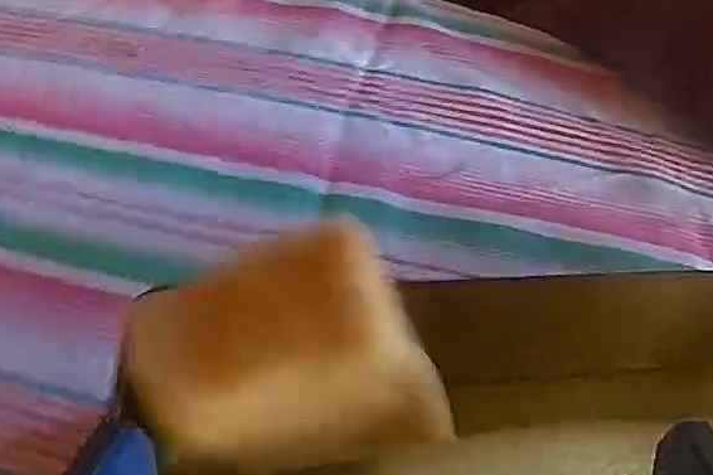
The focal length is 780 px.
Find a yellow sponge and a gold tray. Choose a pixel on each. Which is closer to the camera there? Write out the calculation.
Yellow sponge: pixel (282, 360), depth: about 17.2 cm
Gold tray: pixel (660, 349), depth: about 24.7 cm
Depths: 17.2 < 24.7
Answer: yellow sponge
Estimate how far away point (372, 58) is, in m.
0.348
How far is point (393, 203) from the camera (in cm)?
29.4
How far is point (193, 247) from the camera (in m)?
0.265
